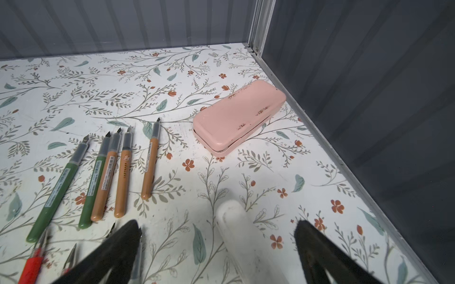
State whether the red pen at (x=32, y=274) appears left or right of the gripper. left
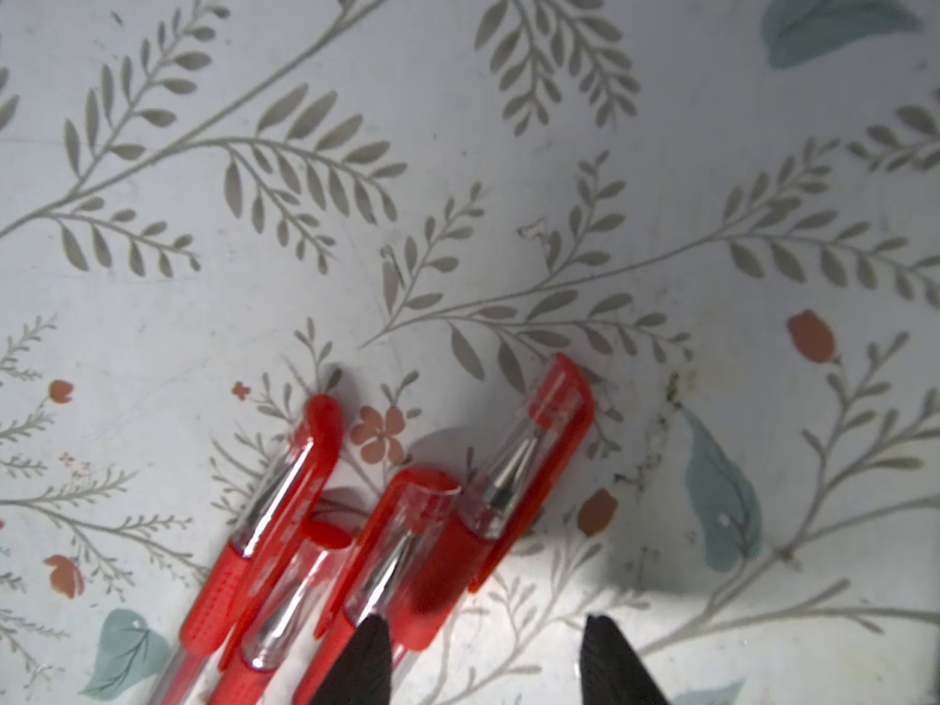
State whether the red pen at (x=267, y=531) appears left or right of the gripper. left
